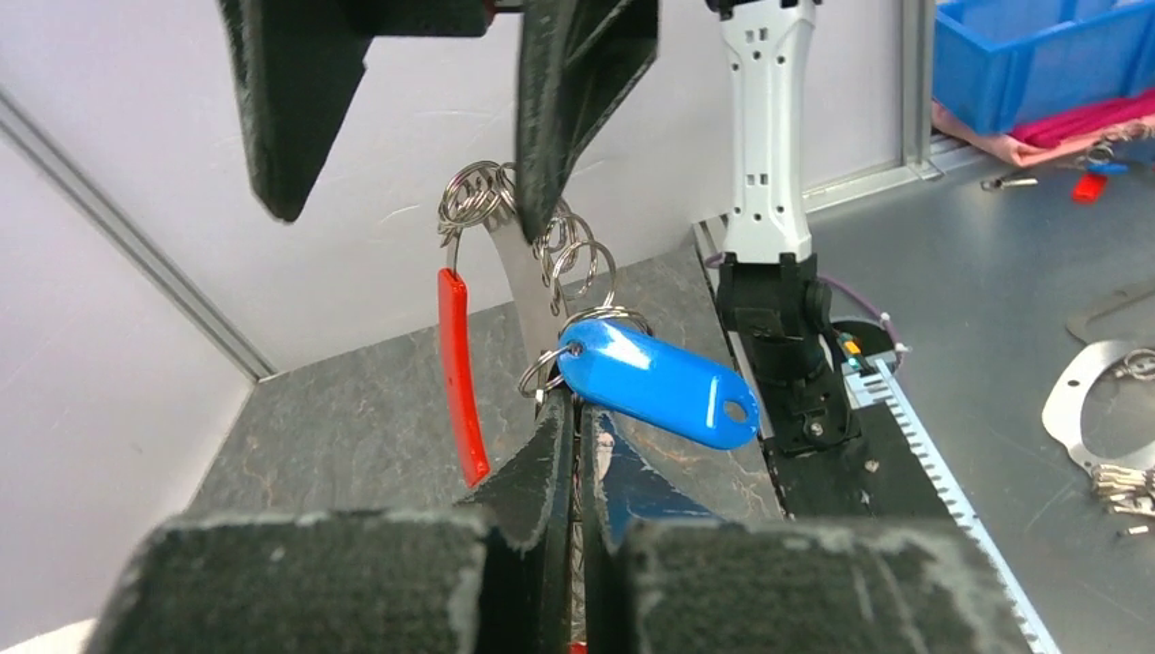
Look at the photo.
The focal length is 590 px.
If the robot picked up the blue key tag near (627,371), would it need to carry it left or right to reach the red key tag near (451,286)? Answer: left
Would you say the blue key tag near (627,371) is farther from the viewer than the red key tag near (451,286), or closer to the viewer? Answer: closer
Check this for me: is the blue key tag near (627,371) wider than 40 millimetres? Answer yes or no. Answer: no
